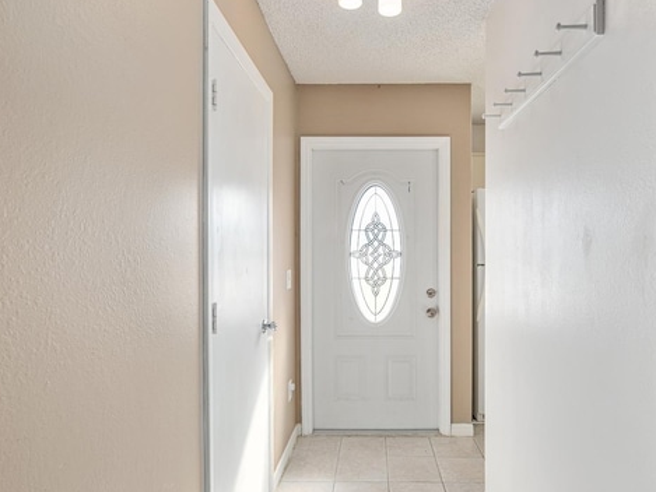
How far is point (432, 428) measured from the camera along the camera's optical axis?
369 cm

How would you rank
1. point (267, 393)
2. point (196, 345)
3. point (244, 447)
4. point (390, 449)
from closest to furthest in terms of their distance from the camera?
1. point (196, 345)
2. point (244, 447)
3. point (267, 393)
4. point (390, 449)

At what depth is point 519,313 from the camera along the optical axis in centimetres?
192

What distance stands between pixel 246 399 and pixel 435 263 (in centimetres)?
184

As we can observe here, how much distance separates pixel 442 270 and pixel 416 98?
3.89 feet

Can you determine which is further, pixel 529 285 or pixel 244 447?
pixel 244 447

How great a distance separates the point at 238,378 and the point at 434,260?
193 centimetres

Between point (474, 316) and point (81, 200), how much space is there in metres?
3.23

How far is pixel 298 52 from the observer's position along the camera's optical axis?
317cm

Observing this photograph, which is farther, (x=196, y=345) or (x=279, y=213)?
(x=279, y=213)

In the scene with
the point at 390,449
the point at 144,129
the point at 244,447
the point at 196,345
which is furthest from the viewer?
the point at 390,449

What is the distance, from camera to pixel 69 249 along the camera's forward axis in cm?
101

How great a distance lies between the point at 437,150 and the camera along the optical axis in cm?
367

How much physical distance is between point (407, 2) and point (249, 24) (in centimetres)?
73

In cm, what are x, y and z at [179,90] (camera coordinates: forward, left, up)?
(155, 41, 43)

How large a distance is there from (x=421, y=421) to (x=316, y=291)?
115 cm

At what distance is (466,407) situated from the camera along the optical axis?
362 centimetres

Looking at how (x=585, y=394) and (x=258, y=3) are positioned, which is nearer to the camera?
(x=585, y=394)

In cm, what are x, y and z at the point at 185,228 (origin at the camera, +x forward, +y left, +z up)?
(160, 40, 5)

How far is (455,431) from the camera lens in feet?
11.8

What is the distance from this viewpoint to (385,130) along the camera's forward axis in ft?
12.2

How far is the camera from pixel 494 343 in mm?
2316

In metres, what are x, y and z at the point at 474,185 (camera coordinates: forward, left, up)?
(4.67, -1.28, 0.53)
